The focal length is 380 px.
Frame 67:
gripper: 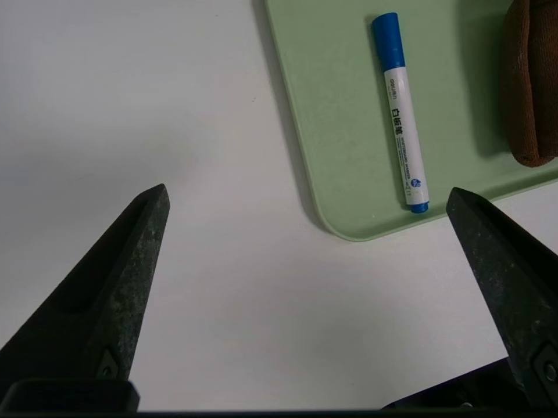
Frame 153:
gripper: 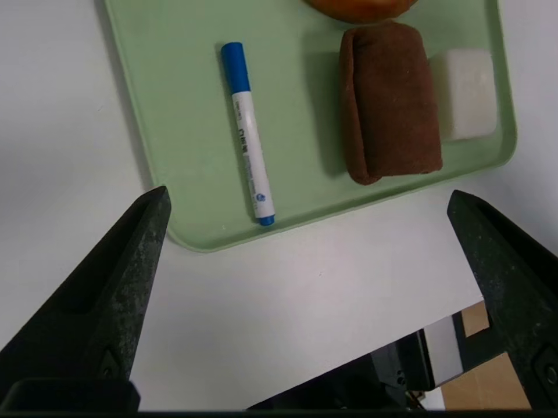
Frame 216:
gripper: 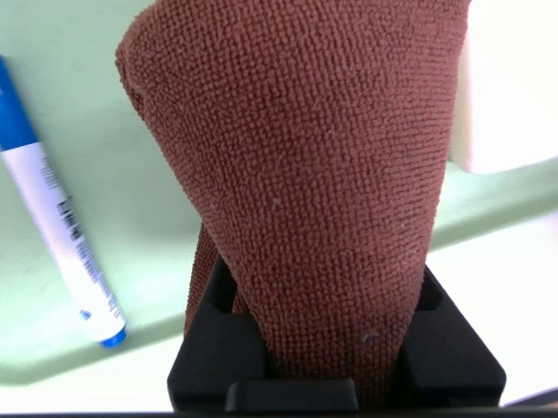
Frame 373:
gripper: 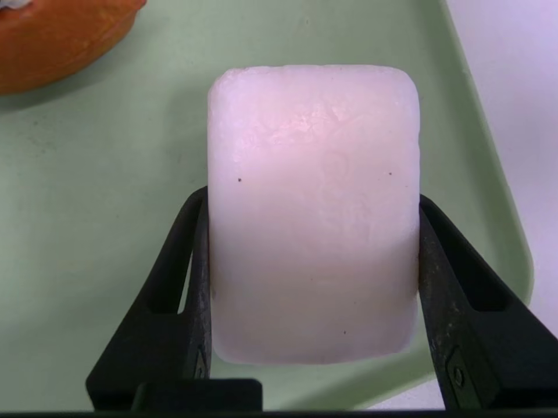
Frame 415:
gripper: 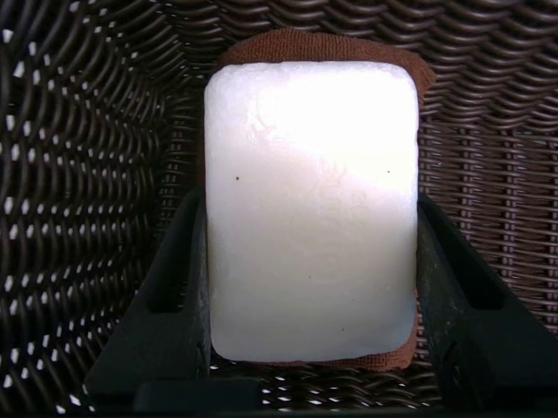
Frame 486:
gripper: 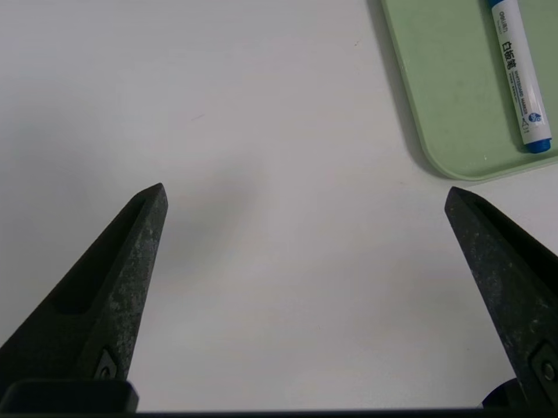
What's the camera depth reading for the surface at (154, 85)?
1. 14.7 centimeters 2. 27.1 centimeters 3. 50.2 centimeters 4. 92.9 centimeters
2
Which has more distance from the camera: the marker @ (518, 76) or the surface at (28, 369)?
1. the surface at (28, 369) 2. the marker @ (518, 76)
2
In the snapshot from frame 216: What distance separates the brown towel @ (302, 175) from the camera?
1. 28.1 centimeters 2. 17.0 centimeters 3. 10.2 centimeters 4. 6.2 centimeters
4
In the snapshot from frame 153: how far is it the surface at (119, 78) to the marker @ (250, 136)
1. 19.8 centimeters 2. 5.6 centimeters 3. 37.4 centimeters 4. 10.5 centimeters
4
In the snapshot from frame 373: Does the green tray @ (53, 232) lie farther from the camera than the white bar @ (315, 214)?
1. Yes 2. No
1
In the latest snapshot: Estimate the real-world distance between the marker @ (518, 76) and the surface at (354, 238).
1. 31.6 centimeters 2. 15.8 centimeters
2
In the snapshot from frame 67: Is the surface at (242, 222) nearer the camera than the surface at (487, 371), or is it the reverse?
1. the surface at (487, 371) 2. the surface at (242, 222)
2
